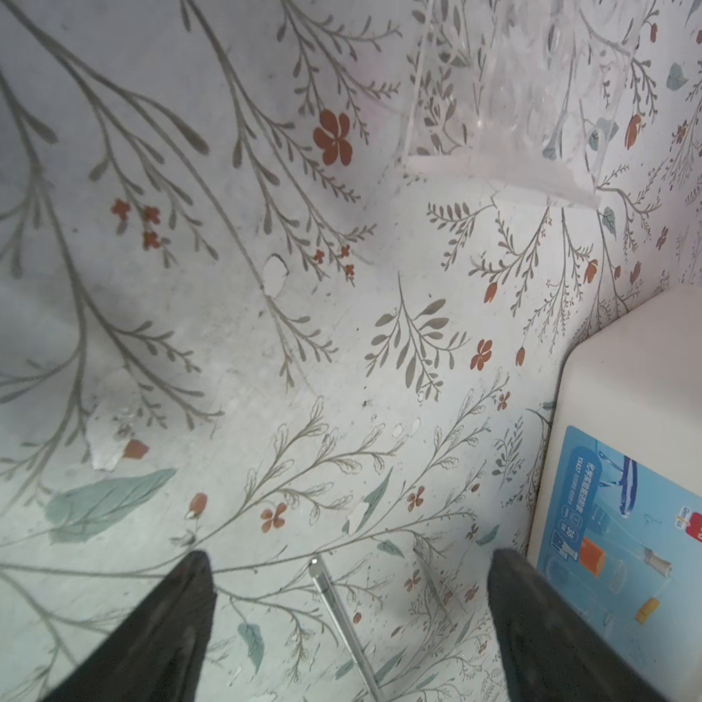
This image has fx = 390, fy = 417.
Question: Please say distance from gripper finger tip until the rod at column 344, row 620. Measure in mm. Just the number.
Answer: 139

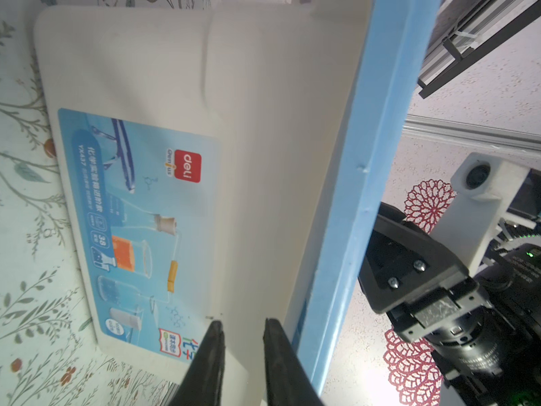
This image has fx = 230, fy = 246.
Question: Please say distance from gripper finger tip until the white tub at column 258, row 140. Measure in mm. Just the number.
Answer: 79

